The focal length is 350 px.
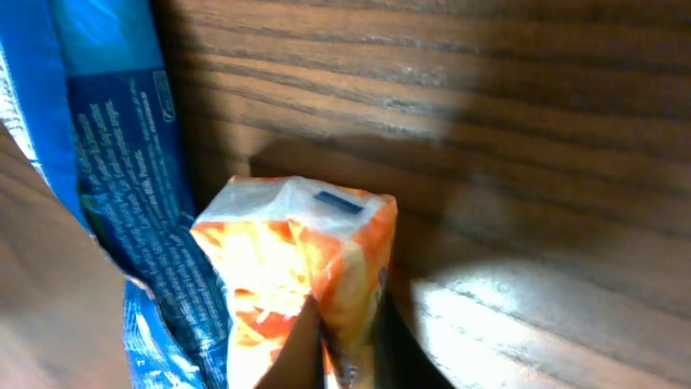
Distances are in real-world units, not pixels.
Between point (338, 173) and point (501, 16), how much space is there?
50 mm

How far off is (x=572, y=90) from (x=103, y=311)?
24.5cm

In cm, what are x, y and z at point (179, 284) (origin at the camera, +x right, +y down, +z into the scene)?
(-5.1, 2.9, 11.0)

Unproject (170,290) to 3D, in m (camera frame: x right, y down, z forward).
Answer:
(-0.054, 0.030, 0.109)

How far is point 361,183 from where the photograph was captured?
0.296ft

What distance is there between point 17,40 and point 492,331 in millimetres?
135

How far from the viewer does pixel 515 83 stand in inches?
2.59

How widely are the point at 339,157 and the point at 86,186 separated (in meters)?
0.07

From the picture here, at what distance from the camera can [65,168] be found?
8.9cm

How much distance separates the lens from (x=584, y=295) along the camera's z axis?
7.7 centimetres

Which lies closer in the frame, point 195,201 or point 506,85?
point 506,85

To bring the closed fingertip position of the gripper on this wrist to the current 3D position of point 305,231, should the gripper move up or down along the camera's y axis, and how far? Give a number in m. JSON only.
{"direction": "up", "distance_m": 0.026}

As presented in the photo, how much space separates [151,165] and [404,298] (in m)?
0.08

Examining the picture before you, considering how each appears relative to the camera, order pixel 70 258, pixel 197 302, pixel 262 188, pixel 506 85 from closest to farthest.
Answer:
pixel 506 85 → pixel 262 188 → pixel 197 302 → pixel 70 258

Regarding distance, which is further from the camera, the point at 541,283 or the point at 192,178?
the point at 192,178

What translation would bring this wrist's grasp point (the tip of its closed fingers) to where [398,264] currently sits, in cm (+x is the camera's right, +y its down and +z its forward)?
(1.6, -1.5, 0.1)

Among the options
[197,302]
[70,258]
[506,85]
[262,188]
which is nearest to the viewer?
[506,85]

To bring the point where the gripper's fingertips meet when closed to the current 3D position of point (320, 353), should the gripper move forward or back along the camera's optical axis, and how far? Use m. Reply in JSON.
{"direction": "back", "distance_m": 0.029}

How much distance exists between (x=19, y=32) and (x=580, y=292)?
13.9cm

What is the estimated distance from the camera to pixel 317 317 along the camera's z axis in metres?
0.08

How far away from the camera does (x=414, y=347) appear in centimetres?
6.5

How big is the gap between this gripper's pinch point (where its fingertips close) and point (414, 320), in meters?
0.02

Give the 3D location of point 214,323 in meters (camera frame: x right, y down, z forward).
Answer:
(-0.043, 0.043, 0.116)

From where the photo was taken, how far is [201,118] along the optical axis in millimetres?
106

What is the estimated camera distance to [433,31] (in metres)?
0.07

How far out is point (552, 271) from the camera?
78mm

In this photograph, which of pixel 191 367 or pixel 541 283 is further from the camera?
pixel 191 367
